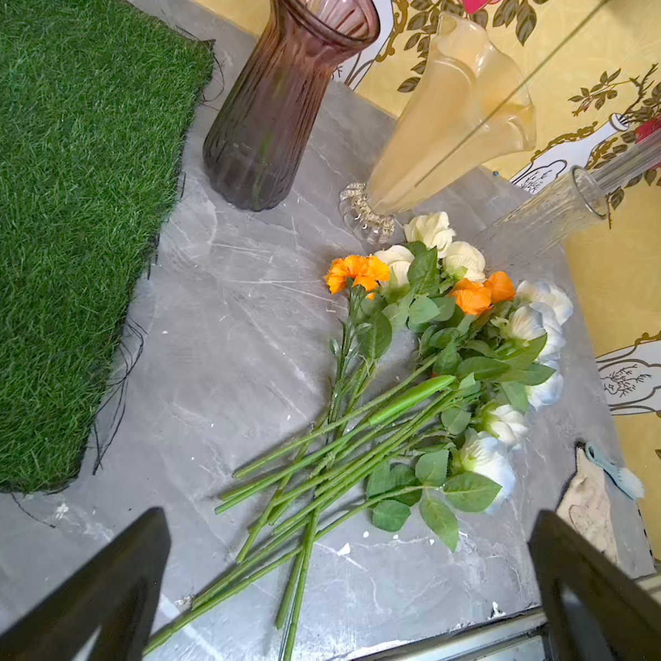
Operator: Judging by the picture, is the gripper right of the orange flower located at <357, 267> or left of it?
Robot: left
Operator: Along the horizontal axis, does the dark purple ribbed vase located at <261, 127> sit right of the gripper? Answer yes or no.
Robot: No.
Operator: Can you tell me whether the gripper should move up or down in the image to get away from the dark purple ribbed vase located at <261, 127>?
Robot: down
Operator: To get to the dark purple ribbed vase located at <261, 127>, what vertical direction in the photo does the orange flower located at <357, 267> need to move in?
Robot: up
